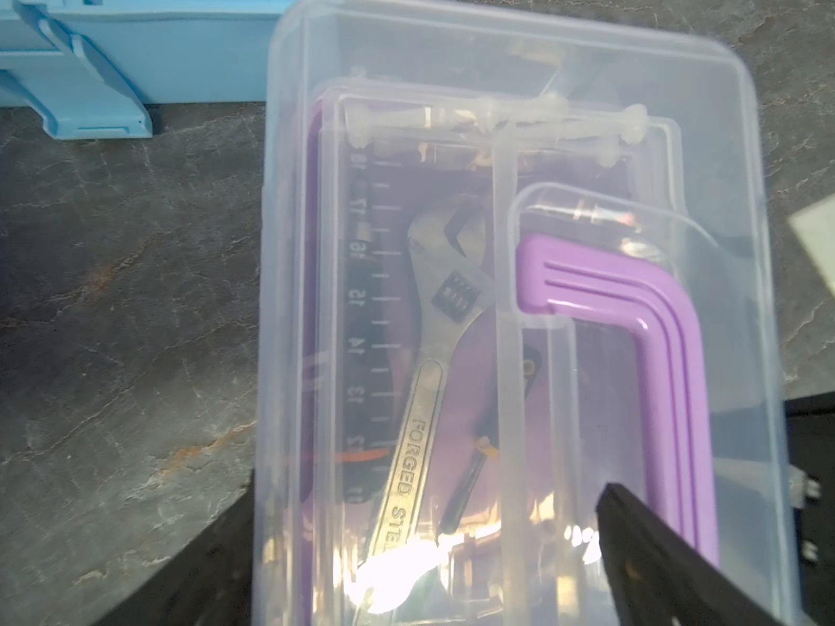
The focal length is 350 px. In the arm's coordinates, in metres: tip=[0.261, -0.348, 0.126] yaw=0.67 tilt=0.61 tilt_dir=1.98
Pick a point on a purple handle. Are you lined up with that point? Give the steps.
Purple handle: pixel (655, 334)
Spot straight below the gripper: (393, 424)
Error right in the image ≈ 0.052 m
Error up in the image ≈ 0.043 m
Image right, in the arm's axes = (cos(yaw), sin(yaw)) = (cos(0.67), sin(0.67)) = (0.784, 0.621)
Image up, in the arm's axes = (-sin(yaw), cos(yaw)) = (-0.621, 0.784)
Move = error right × image right + error up × image up = 0.052 × (0.784, 0.621) + 0.043 × (-0.621, 0.784) = (0.014, 0.066) m
Target = tip + move = (0.261, -0.348) + (0.014, 0.066) = (0.275, -0.282) m
Distance to move = √(0.014² + 0.066²) = 0.067 m
Lined up (within 0.02 m)? 0.067 ≥ 0.02, so no
